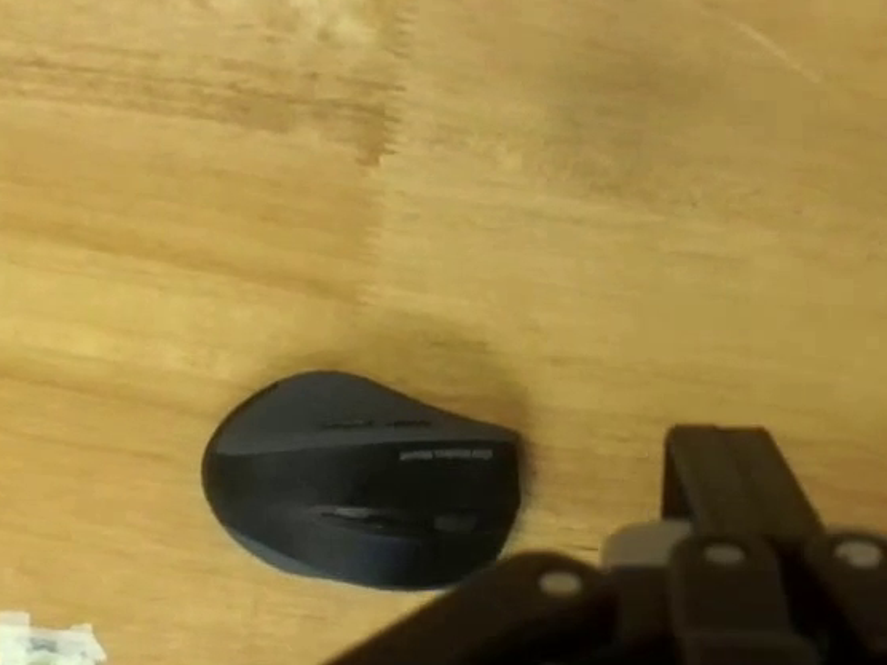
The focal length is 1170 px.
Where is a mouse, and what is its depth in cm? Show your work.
Pixel: (364, 485)
Edge pixels: (213, 433), (507, 540)
Apparent size = sqrt((507 - 213)**2 + (540 - 433)**2) = 313 px
Actual size ~ 10.1 cm
Distance = focal length * actual size / apparent size = 1170 * 10.1 / 313 = 37.8 cm
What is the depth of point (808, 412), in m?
0.381
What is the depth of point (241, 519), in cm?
37.9
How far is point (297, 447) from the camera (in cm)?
35.9
